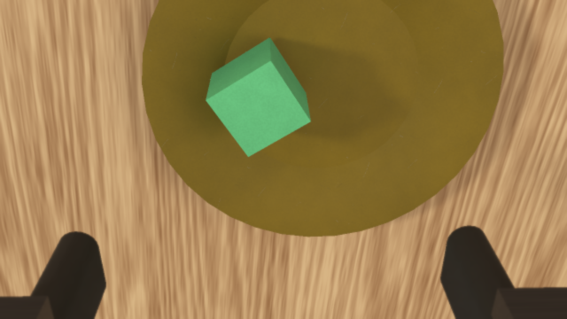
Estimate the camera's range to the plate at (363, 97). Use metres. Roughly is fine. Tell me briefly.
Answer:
0.27 m, roughly.
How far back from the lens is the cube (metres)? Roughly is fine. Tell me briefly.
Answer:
Somewhere near 0.23 m.
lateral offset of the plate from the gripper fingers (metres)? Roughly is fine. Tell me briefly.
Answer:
Estimate: 0.04 m right.
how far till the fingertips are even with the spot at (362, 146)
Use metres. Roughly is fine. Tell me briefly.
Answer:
Close to 0.13 m.
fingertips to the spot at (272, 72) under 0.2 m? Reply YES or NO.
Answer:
YES
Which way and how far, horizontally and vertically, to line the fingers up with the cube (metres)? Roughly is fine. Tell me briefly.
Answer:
I'd say 0.01 m left and 0.01 m up.
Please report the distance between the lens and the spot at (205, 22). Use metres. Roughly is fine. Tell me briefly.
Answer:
About 0.24 m from the camera.
